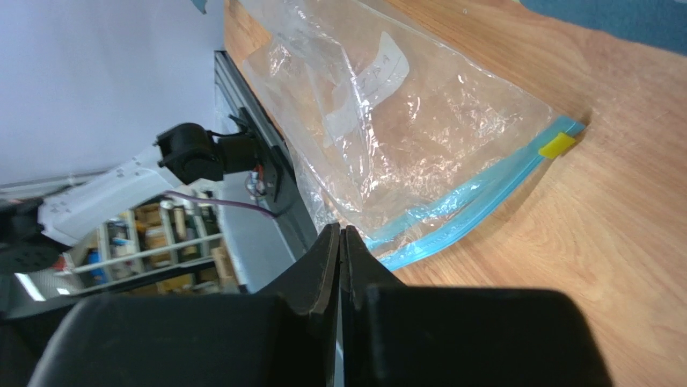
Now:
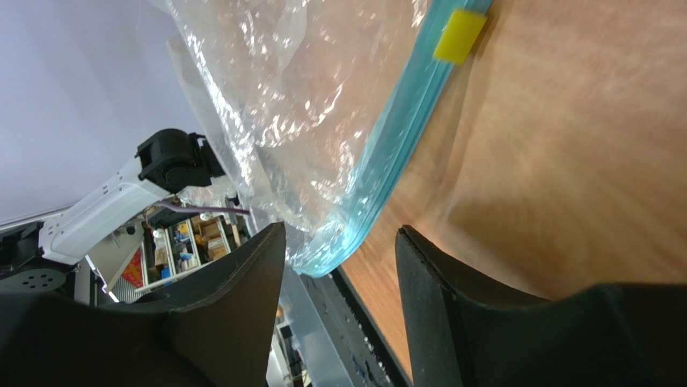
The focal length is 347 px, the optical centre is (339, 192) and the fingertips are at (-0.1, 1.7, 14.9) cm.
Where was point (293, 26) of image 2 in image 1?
[392, 86]
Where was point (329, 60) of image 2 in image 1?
[432, 119]
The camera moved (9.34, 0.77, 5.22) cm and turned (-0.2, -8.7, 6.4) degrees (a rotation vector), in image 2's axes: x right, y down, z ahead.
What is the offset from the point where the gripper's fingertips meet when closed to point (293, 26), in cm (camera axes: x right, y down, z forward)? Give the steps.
Match in image 1: (392, 86)
Lens distortion: small
Without the rotation = (392, 86) rotated by (0.2, 8.7, -6.4) degrees = (435, 73)
Shift in x = 435 − 293 = 142 px
Pixels from centre = 435 − 339 = 96 px
Depth = (focal length × move right − pixels from centre × move ahead) ÷ shift = (347 × 9.34 − 96 × 5.22) ÷ 142 = (3240.98 − 501.12) ÷ 142 = 2739.86 ÷ 142 = 19.3 cm
Right of the camera = (x − centre x) × depth ÷ focal length = (293 − 339) × 19.3 ÷ 347 = -2.6 cm
Down from the camera = (y − centre y) × depth ÷ focal length = (26 − 192) × 19.3 ÷ 347 = -9.2 cm
From the fingertips = (right, down, depth) − fingertips = (-2.6, -9.2, 19.3) − (-0.1, 1.7, 14.9) = (-2.5, -10.9, 4.4) cm
Between the fingers? no
